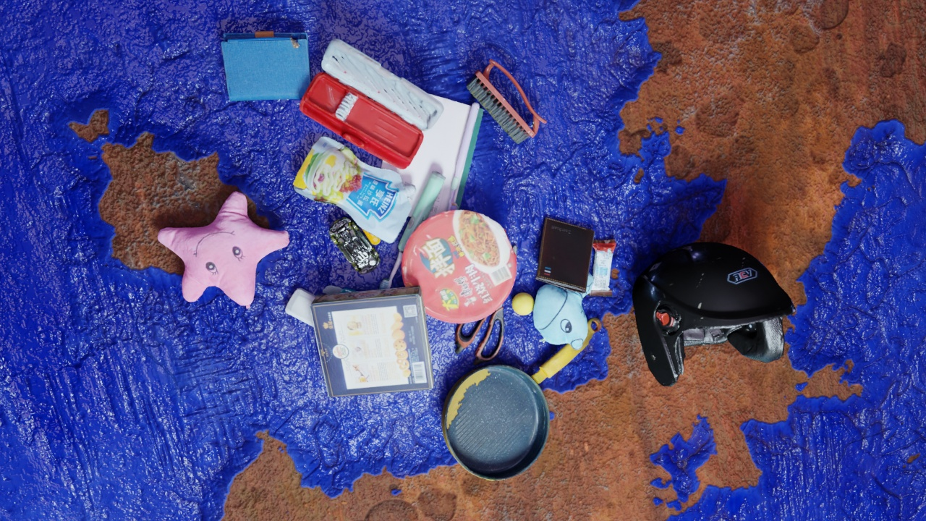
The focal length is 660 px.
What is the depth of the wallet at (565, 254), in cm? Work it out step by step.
Edge pixels: (569, 223), (560, 287)
True size across the view ~ 11.3 cm
Apparent size = sqrt((569 - 560)**2 + (287 - 223)**2) = 65 px
Distance from the camera = focal length * true size / apparent size = 660 * 11.3 / 65 = 114.7 cm
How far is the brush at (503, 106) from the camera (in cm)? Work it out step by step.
Edge pixels: (476, 71), (535, 135)
True size across the view ~ 14.6 cm
Apparent size = sqrt((535 - 476)**2 + (135 - 71)**2) = 87 px
Distance from the camera = focal length * true size / apparent size = 660 * 14.6 / 87 = 110.8 cm
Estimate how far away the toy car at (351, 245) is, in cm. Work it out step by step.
Edge pixels: (335, 220), (373, 269)
True size across the view ~ 10.5 cm
Apparent size = sqrt((373 - 335)**2 + (269 - 220)**2) = 62 px
Distance from the camera = focal length * true size / apparent size = 660 * 10.5 / 62 = 111.8 cm
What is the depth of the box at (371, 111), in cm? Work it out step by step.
Edge pixels: (315, 75), (422, 141)
True size across the view ~ 20.0 cm
Apparent size = sqrt((422 - 315)**2 + (141 - 75)**2) = 126 px
Distance from the camera = focal length * true size / apparent size = 660 * 20.0 / 126 = 104.8 cm
